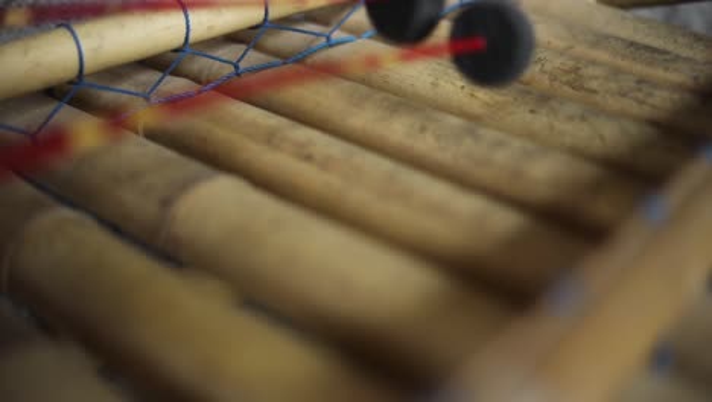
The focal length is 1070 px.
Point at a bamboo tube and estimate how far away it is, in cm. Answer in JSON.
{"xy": [358, 185], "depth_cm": 51.1}
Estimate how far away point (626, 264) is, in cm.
42.5
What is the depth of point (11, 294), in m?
0.49
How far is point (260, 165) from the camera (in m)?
0.54
